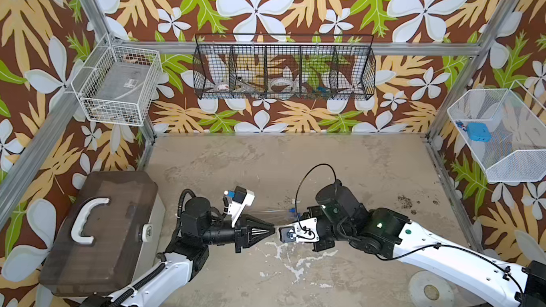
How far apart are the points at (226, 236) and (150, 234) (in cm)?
26.0
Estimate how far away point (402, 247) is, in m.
0.499
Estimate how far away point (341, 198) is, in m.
0.548
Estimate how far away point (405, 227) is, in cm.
52.2
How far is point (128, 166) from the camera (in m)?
1.108
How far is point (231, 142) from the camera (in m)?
1.205
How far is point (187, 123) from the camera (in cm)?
123.3
